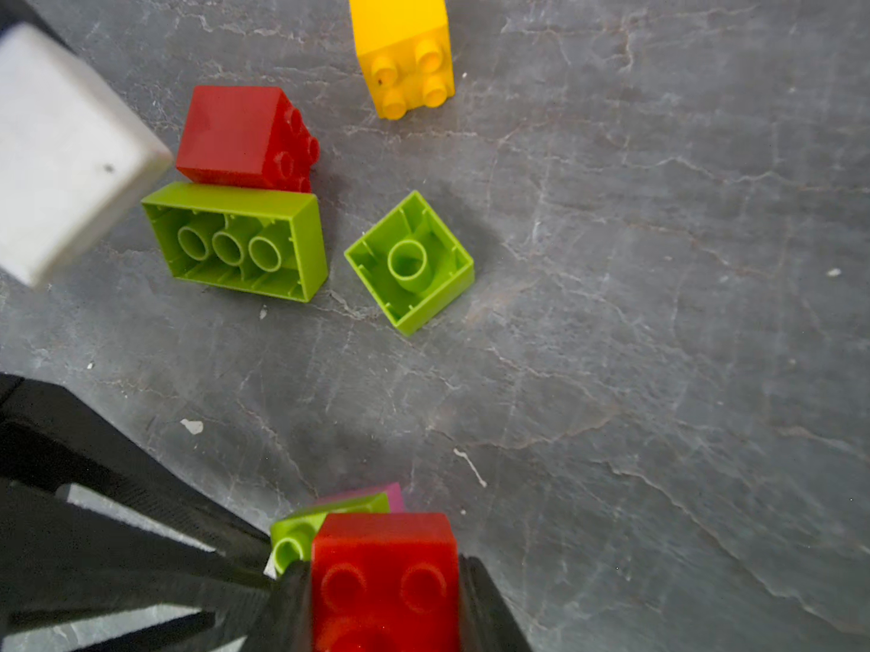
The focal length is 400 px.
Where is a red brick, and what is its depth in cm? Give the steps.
Position in the image: (385, 607)
Edges: (312, 610), (458, 608)
Span in pixels = √((458 − 312)² + (610 − 608)²) = 146 px
True span ≈ 3.0 cm
Distance from the camera = focal length × true span ÷ span in pixels = 400 × 3.0 ÷ 146 = 8.2 cm
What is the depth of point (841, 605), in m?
0.11
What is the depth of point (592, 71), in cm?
14.7
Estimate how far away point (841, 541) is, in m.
0.11
